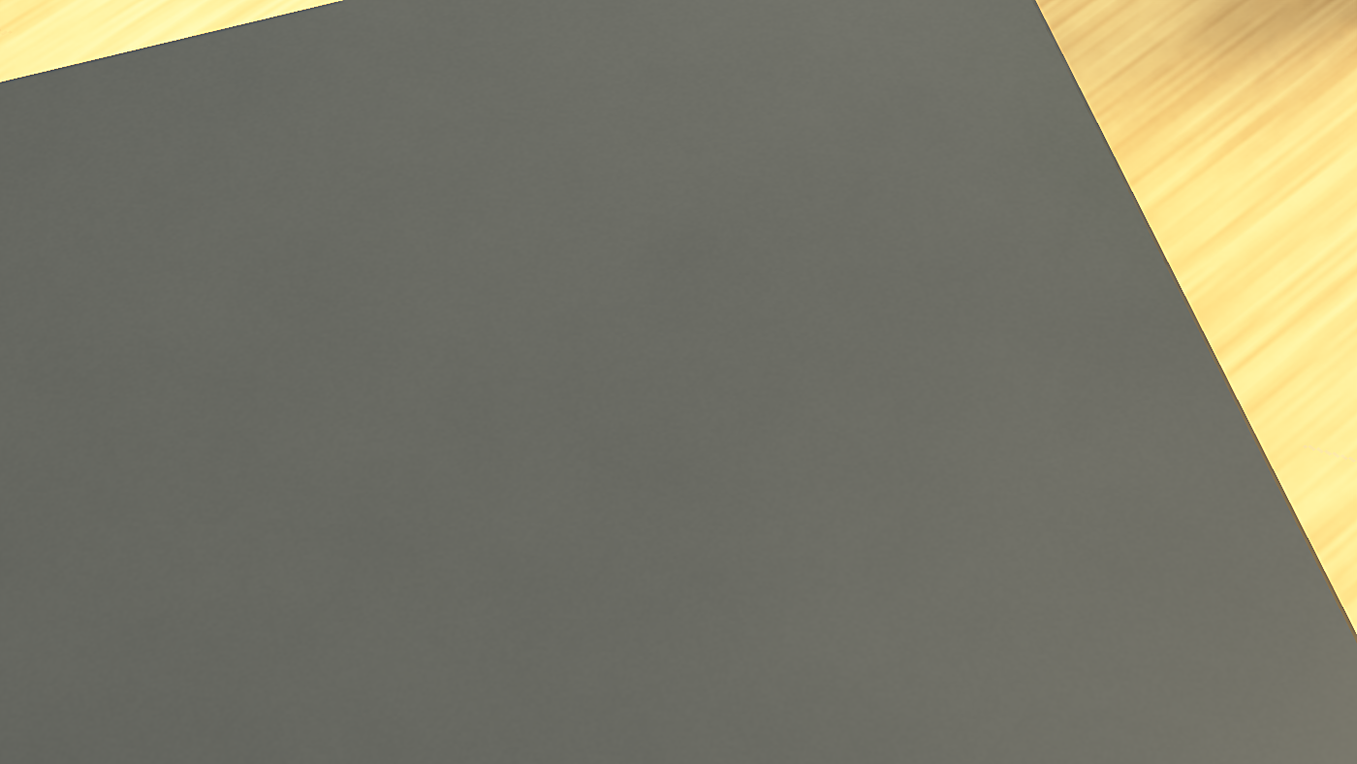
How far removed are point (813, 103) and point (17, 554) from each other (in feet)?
0.378

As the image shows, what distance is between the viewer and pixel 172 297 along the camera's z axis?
37.5cm

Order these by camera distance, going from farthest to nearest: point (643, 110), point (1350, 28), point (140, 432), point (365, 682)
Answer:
point (1350, 28) → point (643, 110) → point (140, 432) → point (365, 682)

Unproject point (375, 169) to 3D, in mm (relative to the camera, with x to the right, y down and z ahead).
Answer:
(-38, -27, 386)

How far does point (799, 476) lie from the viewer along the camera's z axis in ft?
1.167

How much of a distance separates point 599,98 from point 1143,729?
113mm

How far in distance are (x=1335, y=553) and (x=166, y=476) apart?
146 millimetres

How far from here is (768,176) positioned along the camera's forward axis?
1.257 ft

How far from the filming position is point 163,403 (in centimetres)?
36.6

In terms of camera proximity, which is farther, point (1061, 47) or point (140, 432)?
point (1061, 47)

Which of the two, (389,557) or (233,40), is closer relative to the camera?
(389,557)

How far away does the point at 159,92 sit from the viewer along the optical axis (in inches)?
15.58

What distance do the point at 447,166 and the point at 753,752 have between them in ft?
0.307

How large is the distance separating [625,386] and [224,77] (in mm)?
74

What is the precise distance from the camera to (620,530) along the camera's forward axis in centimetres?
35.2

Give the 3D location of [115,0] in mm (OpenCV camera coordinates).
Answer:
(-83, -57, 452)

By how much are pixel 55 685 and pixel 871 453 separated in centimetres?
9.7

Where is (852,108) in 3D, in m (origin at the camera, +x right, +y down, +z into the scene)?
(0.022, -0.035, 0.389)

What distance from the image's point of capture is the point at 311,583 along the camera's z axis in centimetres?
34.9

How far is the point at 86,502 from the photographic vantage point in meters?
0.357

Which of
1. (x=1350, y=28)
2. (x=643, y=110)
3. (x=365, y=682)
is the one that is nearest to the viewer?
(x=365, y=682)

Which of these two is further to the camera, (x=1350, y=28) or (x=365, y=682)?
(x=1350, y=28)

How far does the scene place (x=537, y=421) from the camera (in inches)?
14.25
